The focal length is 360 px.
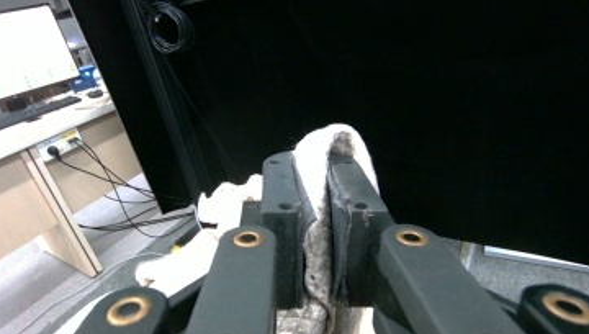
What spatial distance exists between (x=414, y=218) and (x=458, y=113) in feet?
1.352

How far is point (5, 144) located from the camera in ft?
4.132

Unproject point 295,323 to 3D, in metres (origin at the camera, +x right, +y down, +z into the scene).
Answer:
(0.000, 0.038, 0.087)

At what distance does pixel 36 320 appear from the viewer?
4.834ft

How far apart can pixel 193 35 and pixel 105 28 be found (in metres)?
0.321

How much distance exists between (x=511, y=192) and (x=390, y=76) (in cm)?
48.5

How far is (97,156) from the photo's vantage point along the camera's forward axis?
1.553 meters

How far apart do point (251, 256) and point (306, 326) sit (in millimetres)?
33

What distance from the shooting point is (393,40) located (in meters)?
0.969

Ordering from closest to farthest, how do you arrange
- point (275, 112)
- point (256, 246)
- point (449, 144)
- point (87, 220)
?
1. point (256, 246)
2. point (449, 144)
3. point (275, 112)
4. point (87, 220)

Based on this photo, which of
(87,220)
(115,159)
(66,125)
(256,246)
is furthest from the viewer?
(87,220)

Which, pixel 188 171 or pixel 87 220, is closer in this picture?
pixel 188 171

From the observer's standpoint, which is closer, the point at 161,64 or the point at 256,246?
the point at 256,246

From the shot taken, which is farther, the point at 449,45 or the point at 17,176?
the point at 17,176

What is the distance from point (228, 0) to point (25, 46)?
110.0cm

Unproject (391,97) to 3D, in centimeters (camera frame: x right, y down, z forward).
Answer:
(28.6, -20.6, 105.5)

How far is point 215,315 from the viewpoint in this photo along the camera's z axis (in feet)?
0.171

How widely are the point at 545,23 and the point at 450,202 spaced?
21.91 inches

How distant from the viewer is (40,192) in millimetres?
1399

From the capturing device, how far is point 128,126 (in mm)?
1396

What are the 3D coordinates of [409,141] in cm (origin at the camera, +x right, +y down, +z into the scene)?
(35.1, -7.8, 110.0)

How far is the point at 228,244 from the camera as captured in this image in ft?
0.224

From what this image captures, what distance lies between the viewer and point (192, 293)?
6.8 cm
